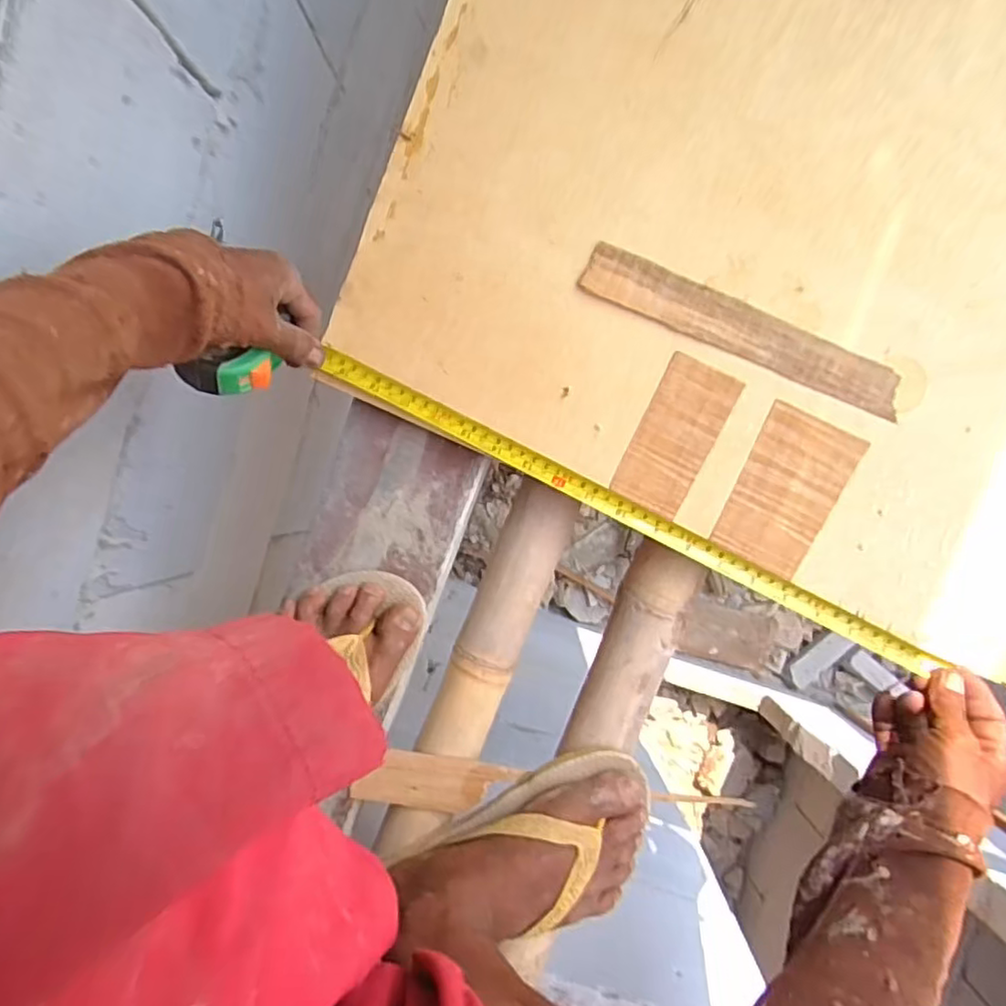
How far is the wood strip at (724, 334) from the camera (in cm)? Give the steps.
Endpoints: (586, 263), (896, 398)
Actual size ≈ 22.8 cm
Size in pixels = sqrt((896 - 586)^2 + (398 - 263)^2) = 338 px
Focal length ≈ 650 px
Distance from the camera = focal length * actual size / size in pixels = 650 * 22.8 / 338 = 43.8 cm
